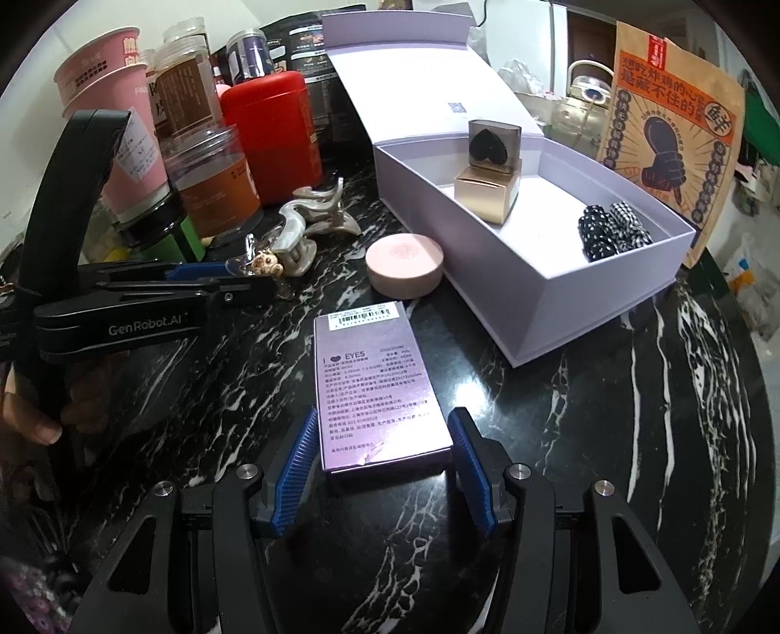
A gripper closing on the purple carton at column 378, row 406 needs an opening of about 48 mm.
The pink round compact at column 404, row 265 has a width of 46 mm.
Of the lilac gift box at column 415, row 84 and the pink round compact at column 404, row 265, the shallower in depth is the pink round compact.
